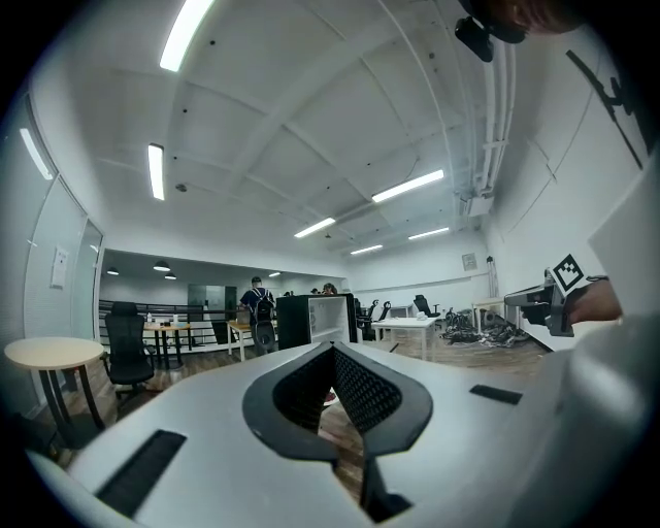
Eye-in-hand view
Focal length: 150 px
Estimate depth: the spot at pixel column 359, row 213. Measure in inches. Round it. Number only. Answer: 167
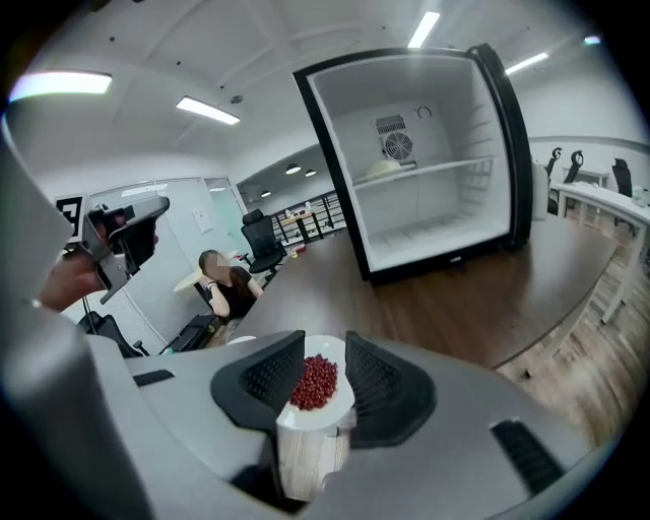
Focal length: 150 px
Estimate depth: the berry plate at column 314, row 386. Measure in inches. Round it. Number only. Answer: 7
